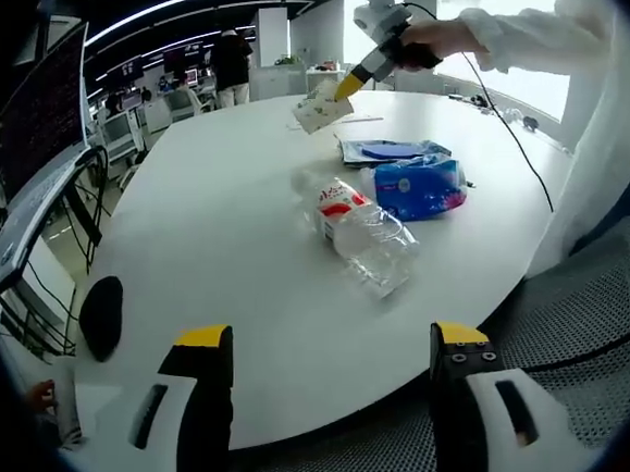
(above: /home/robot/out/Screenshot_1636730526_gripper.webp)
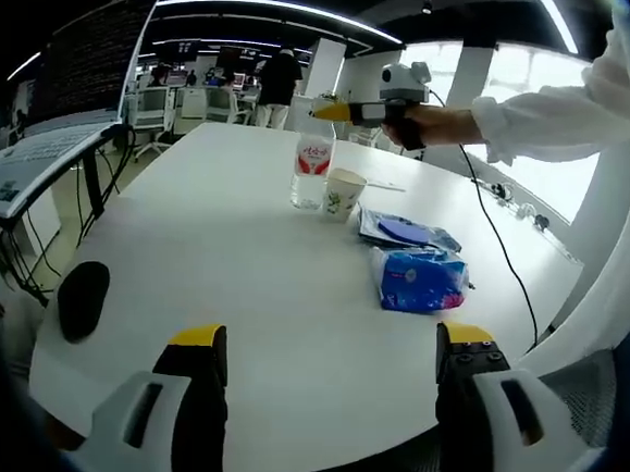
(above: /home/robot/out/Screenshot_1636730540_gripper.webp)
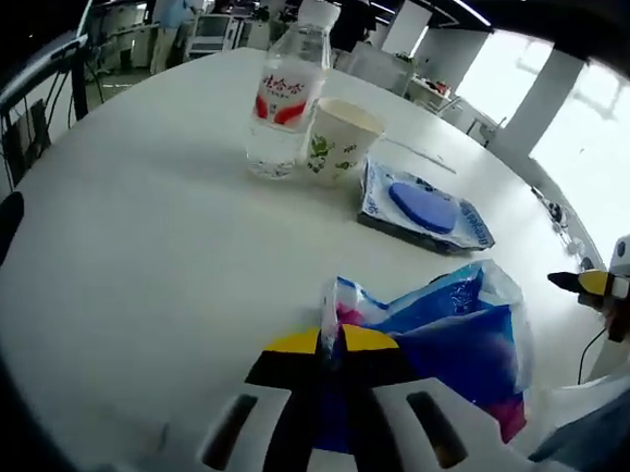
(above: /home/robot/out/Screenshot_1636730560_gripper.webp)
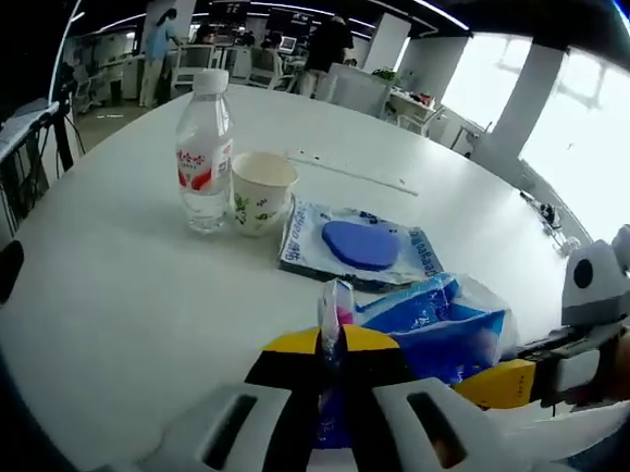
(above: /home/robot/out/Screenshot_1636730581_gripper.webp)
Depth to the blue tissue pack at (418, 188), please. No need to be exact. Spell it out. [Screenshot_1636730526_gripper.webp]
Eleven inches.
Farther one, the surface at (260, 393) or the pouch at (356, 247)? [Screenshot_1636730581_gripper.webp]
The pouch at (356, 247).
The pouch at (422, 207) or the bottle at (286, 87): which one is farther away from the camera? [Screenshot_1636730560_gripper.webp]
The pouch.
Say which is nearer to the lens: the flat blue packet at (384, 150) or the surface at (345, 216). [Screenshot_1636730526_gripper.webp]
The surface at (345, 216).
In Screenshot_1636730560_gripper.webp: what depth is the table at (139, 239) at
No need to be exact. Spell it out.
Six inches.
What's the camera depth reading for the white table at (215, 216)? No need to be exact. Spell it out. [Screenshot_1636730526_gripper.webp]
Twelve inches.
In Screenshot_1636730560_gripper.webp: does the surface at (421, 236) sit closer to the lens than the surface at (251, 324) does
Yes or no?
No.
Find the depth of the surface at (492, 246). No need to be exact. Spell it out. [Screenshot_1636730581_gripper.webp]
Sixteen inches.
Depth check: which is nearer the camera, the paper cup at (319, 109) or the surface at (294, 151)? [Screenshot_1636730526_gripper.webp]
The paper cup at (319, 109).
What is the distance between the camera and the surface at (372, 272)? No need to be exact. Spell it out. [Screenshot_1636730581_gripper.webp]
Eleven inches.
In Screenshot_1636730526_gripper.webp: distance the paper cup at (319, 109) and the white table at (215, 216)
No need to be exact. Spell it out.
Nine inches.
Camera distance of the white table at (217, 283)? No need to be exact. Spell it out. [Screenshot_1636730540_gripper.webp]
Ten inches.
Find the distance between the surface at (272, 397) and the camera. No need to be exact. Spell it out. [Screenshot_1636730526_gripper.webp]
Five inches.
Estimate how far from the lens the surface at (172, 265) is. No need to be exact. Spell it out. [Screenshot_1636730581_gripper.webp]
Eight inches.
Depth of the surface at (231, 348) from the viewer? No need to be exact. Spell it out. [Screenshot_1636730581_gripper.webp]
Seven inches.
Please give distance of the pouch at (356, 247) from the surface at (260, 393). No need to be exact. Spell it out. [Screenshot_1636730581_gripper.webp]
Nine inches.
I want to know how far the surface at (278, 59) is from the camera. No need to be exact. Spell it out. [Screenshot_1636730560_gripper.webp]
Five inches.
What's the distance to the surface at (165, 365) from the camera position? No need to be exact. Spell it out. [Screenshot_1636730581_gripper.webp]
Six inches.
